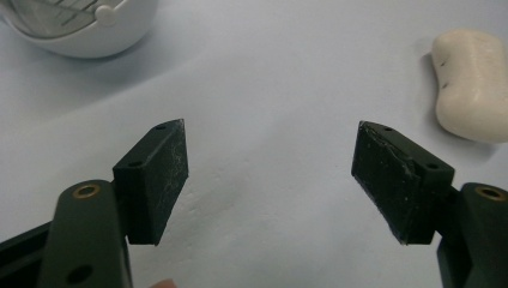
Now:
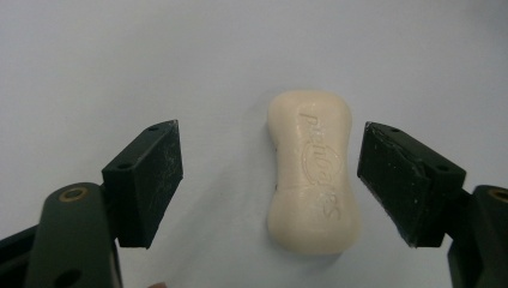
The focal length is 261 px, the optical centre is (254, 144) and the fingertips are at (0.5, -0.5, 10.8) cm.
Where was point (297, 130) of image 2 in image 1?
[471, 45]
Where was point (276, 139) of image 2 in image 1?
[446, 55]
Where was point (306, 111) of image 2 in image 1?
[477, 36]
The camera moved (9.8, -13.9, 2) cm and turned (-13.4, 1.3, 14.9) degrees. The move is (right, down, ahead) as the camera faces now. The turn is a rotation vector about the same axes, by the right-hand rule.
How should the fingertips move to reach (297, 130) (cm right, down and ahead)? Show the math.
Same point in image 1: (471, 45)
Lens distortion: small
Without the rotation = (471, 45) rotated by (13.4, -1.3, -14.9) degrees = (449, -93)
Shift in y = -93 - 130 = -223 px
Pixels from centre = -93 - 144 = -237 px
Depth = (focal length * move down - pixels from centre * move ahead) / shift = (261 * (-13.9) - (-237) * 2) / (-223) = (-3627.9 - (-474)) / (-223) = -3153.9 / (-223) = 14.1 cm
Right of the camera = (x - centre x) * depth / focal length = (297 - 254) * 14.1 / 261 = 2.3 cm
Down from the camera = (y - centre y) * depth / focal length = (130 - 144) * 14.1 / 261 = -0.8 cm
From the fingertips = (right, down, depth) - fingertips = (2.3, -0.8, 14.1) - (0.5, -0.5, 10.8) = (1.8, -0.3, 3.3) cm
Between the fingers? no
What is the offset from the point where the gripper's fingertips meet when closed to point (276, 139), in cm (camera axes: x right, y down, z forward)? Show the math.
Same point in image 1: (446, 55)
Lens distortion: small
Without the rotation = (446, 55) rotated by (13.4, -1.3, -14.9) degrees = (422, -72)
Shift in y = -72 - 139 = -211 px
Pixels from centre = -72 - 144 = -216 px
Depth = (focal length * move down - pixels from centre * move ahead) / shift = (261 * (-13.9) - (-216) * 2) / (-211) = (-3627.9 - (-432)) / (-211) = -3195.9 / (-211) = 15.1 cm
Right of the camera = (x - centre x) * depth / focal length = (276 - 254) * 15.1 / 261 = 1.3 cm
Down from the camera = (y - centre y) * depth / focal length = (139 - 144) * 15.1 / 261 = -0.3 cm
From the fingertips = (right, down, depth) - fingertips = (1.3, -0.3, 15.1) - (0.5, -0.5, 10.8) = (0.8, 0.2, 4.3) cm
Between the fingers? no
